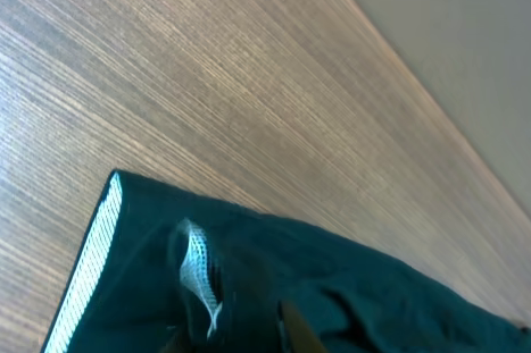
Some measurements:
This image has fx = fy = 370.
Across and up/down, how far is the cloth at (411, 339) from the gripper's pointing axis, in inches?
Aligning the claw with the cloth at (411, 339) in the tool frame takes 5.3 in right and 6.9 in down.
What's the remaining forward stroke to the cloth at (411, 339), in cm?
It's 14.9 cm.
